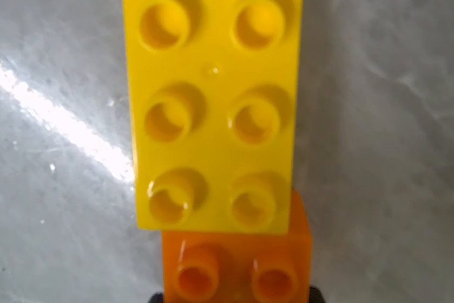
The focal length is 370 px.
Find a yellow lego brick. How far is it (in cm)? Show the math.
Location: (210, 28)
Edges: (130, 104), (295, 104)
Apparent size = 295 − 130 = 165 px
Physical size ≈ 3.1 cm
Distance from the camera = focal length × physical size ÷ apparent size = 370 × 3.1 ÷ 165 = 7.0 cm
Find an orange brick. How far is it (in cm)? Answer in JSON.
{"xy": [235, 277], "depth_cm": 7.9}
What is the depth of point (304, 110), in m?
0.088
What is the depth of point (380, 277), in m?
0.099
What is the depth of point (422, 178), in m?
0.091
